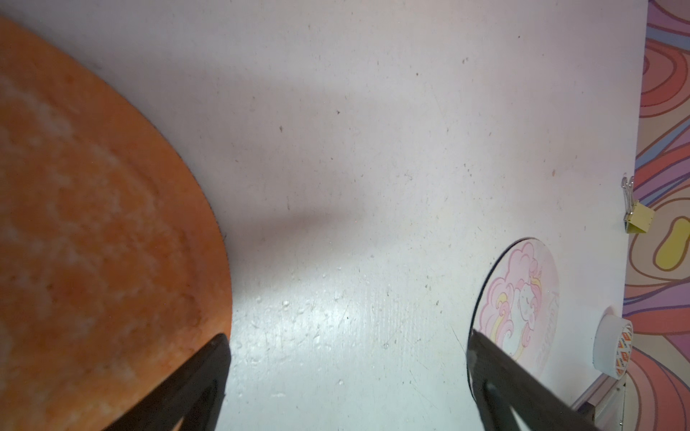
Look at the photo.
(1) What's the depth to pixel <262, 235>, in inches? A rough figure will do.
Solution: Looks like 5 inches.
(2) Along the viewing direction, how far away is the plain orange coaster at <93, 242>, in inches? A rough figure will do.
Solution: 4 inches.
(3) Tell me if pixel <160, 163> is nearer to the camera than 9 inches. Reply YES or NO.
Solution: YES
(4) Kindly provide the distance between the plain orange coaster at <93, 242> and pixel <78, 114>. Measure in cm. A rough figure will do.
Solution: Best guess: 4 centimetres.
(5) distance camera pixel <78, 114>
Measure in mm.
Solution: Estimated at 85 millimetres.
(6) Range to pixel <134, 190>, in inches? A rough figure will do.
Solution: Depth: 4 inches.
